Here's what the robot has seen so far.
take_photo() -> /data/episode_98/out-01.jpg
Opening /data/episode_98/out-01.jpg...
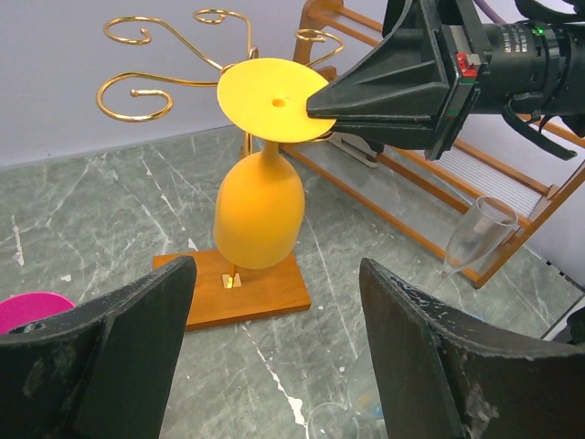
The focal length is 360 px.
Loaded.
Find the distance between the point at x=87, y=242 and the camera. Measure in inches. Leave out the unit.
21.2
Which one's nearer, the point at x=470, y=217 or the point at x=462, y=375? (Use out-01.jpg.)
point at x=462, y=375
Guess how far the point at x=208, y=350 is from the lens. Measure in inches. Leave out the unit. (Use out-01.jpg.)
18.1
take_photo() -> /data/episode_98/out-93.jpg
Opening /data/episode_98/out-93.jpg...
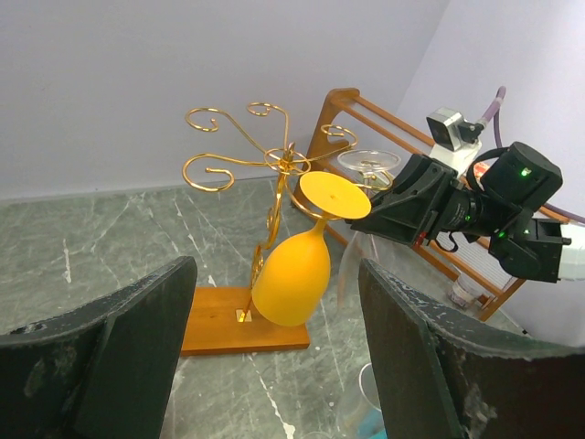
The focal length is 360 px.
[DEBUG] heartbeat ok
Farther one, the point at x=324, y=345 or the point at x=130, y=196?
point at x=130, y=196
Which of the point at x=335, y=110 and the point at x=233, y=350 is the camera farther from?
point at x=335, y=110
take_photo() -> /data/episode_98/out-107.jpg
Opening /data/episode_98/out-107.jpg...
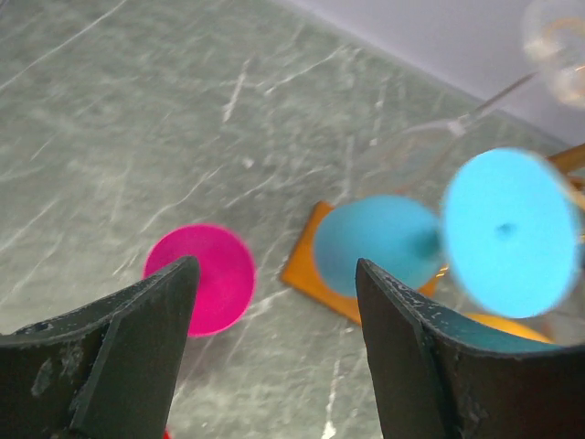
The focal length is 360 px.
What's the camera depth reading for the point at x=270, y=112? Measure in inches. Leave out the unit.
19.9
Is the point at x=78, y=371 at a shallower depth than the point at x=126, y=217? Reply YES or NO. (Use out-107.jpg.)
YES
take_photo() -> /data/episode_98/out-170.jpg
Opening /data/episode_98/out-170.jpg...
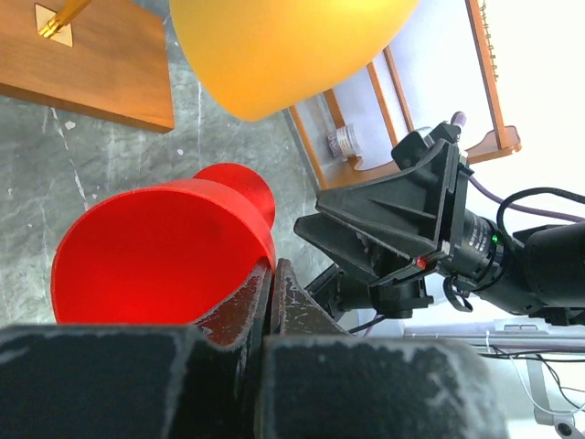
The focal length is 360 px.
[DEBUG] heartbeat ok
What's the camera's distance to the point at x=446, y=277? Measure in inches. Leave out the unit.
11.3
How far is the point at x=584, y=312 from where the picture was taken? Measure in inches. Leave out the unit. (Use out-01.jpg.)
18.4
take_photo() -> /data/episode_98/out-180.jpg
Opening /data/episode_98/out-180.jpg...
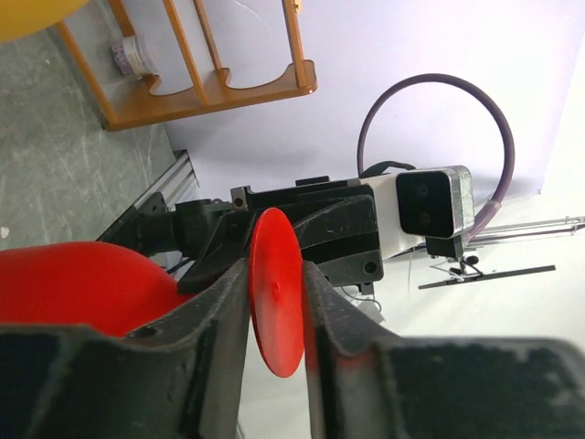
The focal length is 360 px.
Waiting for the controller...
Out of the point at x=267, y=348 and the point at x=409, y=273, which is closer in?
point at x=267, y=348
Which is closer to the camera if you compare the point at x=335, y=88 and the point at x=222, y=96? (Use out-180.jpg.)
point at x=222, y=96
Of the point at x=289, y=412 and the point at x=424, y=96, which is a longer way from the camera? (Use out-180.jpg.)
point at x=289, y=412
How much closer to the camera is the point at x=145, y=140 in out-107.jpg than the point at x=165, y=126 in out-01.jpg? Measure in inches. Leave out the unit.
12.9
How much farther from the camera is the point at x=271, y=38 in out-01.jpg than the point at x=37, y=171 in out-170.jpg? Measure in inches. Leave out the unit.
19.6
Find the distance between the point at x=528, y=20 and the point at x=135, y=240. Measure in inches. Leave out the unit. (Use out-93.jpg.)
36.7
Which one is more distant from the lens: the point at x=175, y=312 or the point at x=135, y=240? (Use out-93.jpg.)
point at x=135, y=240
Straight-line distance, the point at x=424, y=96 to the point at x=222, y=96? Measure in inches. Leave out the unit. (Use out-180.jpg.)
18.6
